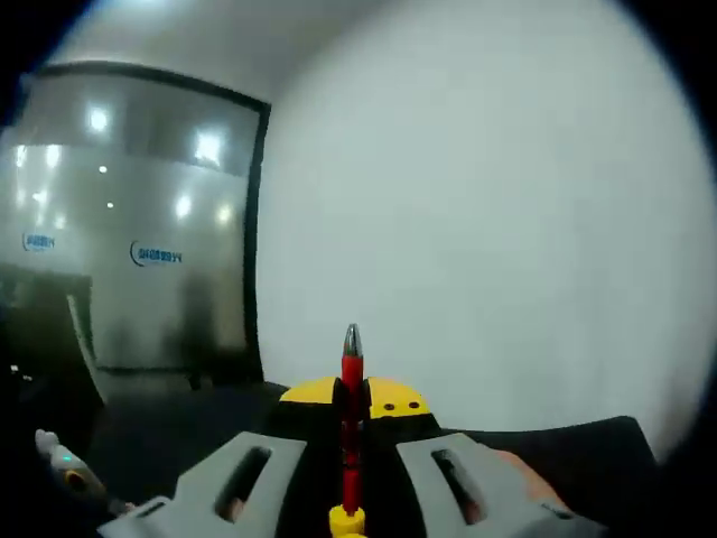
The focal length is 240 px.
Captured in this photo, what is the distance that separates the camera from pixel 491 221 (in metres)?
0.39

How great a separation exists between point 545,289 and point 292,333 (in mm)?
727

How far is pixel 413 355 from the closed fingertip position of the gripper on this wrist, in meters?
0.39

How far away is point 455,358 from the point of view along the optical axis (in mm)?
413

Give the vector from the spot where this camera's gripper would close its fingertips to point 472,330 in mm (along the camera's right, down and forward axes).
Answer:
(204, 58, 270)

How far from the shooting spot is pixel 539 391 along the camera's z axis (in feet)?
0.95

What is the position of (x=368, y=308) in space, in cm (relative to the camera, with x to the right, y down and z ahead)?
(2.6, 9.4, 56.4)

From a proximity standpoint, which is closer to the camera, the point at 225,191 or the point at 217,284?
the point at 217,284

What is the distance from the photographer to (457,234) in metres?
0.43

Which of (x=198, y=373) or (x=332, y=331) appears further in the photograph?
(x=198, y=373)

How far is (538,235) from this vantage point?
0.32 m

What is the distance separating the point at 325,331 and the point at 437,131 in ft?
1.97

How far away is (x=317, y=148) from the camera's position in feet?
2.48

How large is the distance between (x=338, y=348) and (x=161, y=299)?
70.8 cm

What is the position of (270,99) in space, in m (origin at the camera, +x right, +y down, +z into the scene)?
(-0.546, -1.074, 1.138)

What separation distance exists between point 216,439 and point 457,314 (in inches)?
22.75

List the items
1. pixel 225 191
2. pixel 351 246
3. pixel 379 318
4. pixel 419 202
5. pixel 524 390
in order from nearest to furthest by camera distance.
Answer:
pixel 524 390 < pixel 419 202 < pixel 379 318 < pixel 351 246 < pixel 225 191

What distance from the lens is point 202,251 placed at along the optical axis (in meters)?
0.84

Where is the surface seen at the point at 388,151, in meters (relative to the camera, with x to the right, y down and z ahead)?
(0.079, -0.302, 0.553)

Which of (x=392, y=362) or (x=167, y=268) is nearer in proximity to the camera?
(x=392, y=362)

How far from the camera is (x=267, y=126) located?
1.12 metres

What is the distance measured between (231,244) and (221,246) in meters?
0.05

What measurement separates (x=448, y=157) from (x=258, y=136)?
113.9 cm

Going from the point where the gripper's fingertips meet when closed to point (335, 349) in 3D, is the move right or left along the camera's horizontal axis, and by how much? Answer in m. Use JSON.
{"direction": "left", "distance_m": 0.071}

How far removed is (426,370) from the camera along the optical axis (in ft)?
1.48

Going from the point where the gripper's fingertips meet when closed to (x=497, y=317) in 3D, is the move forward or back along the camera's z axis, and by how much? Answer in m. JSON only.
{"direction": "forward", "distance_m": 0.239}

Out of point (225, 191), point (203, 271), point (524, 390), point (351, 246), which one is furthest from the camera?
point (225, 191)
